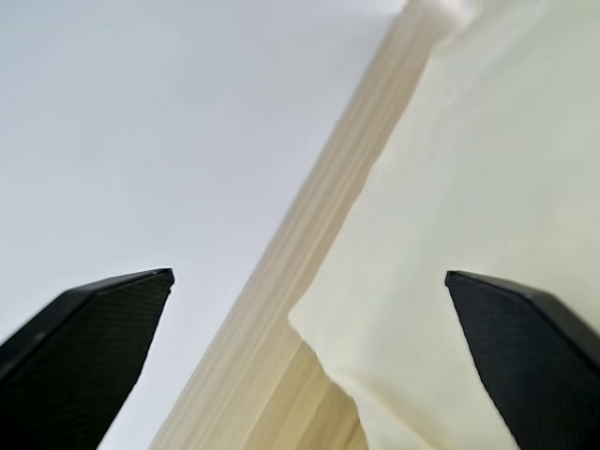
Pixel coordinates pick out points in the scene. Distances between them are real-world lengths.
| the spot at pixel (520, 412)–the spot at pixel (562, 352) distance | 2 centimeters |
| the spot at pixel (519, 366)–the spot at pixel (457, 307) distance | 3 centimeters |
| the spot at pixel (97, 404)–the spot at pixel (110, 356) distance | 1 centimeter |
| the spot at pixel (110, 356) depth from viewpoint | 7 centimeters |
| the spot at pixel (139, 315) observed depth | 8 centimeters |
